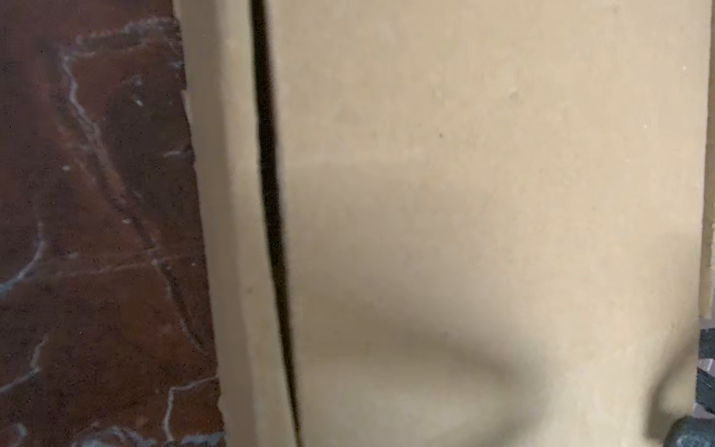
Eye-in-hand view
- how far away is the point at x=628, y=185 from the point at x=624, y=375
Measure in centimeters. Round it. Say it as you would aloud.
- five centimetres
- If you stretched a string from the point at x=435, y=346 straight to the point at x=102, y=314, how long would it be? Measure in centimeters. Round it. Say it as you would aloud.
- seven centimetres
- Judging by depth only, is the point at x=456, y=60 nearer to the viewer than the point at x=624, y=375?
- yes
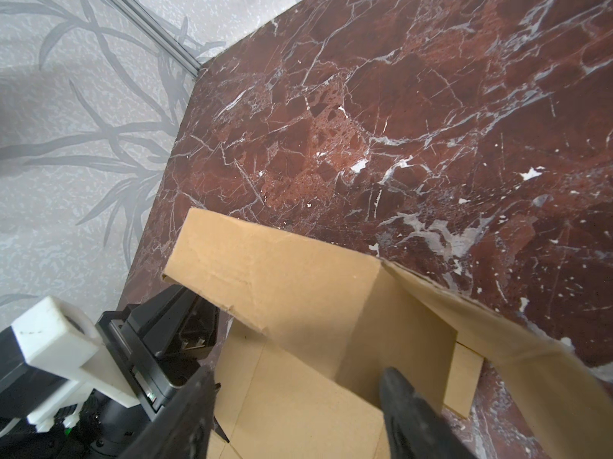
- how far away is the point at x=100, y=125 from the point at x=146, y=387
Measure in centimeters. Round it. Say it as you would aloud.
- sixty-seven centimetres
- If you stretched a string from the point at x=367, y=197 straight to the point at x=379, y=413, how long would it be? Measure in centimeters. Round it. Say it as you would aloud.
- twenty centimetres
- Judging by depth only, is the point at x=410, y=396 nearer to the viewer than the point at x=156, y=349?
- yes
